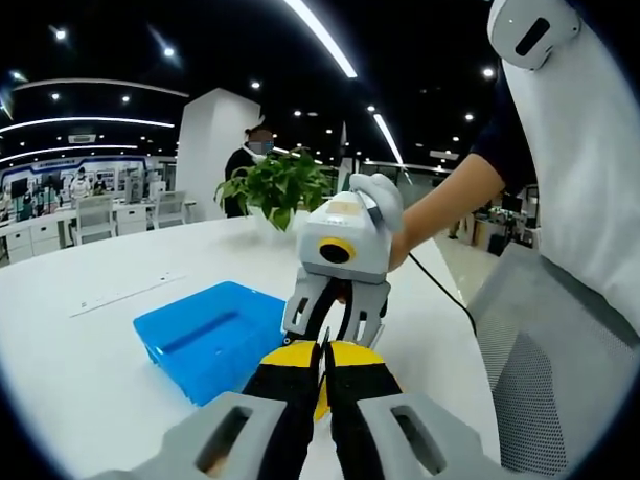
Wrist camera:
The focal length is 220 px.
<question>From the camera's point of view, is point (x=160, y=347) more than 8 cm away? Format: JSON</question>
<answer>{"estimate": true}</answer>
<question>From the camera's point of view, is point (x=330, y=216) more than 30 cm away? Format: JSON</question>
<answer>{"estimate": false}</answer>
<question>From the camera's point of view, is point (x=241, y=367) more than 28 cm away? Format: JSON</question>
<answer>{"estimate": false}</answer>
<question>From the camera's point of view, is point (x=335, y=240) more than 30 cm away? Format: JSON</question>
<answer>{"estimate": false}</answer>
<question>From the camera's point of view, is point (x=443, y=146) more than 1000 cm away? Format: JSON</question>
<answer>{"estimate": false}</answer>
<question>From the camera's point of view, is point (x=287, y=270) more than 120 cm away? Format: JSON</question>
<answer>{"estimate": false}</answer>
